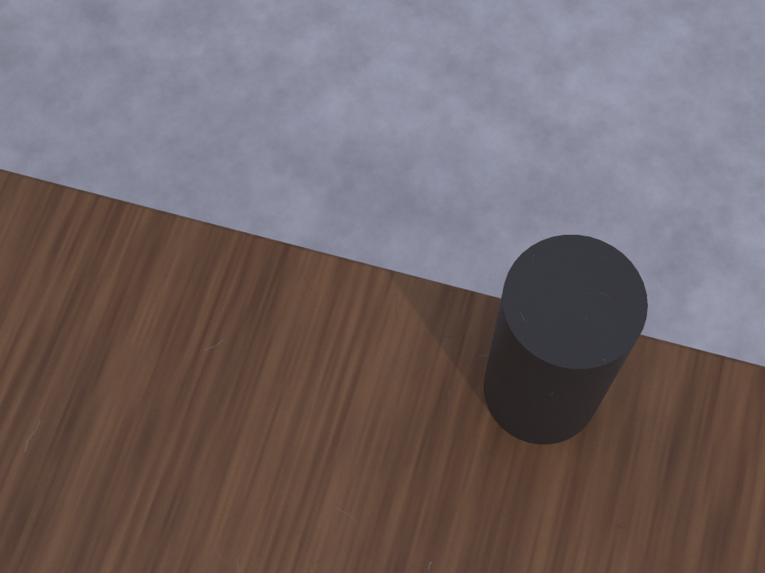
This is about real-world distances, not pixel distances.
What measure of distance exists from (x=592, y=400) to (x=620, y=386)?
0.176 ft

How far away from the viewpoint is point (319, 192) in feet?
4.517

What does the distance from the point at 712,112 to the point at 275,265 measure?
3.613 feet

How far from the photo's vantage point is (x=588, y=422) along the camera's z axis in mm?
399

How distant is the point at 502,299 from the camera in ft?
1.063

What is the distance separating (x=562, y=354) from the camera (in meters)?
0.316

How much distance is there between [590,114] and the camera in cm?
140.9

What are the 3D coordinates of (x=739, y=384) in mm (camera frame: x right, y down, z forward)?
(128, 35, 404)

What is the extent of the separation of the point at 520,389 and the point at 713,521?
0.306 feet

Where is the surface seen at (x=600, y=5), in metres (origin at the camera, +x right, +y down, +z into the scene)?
(0.285, -0.367, 1.469)

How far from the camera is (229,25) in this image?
147.0 centimetres

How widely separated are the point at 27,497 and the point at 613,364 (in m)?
0.211

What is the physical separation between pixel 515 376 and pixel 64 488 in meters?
0.167

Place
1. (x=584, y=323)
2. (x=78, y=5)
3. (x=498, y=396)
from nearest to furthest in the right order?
(x=584, y=323) → (x=498, y=396) → (x=78, y=5)

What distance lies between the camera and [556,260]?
327mm

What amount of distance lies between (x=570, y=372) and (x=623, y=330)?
0.019 meters

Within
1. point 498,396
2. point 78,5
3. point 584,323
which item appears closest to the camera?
point 584,323

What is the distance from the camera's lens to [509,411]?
37.6 cm

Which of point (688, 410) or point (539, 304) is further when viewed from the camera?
point (688, 410)

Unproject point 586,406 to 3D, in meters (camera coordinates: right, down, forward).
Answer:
(0.065, 0.038, 0.357)

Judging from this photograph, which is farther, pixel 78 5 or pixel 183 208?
pixel 78 5

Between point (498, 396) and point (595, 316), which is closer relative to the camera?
point (595, 316)

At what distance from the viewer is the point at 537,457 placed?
39.5 cm
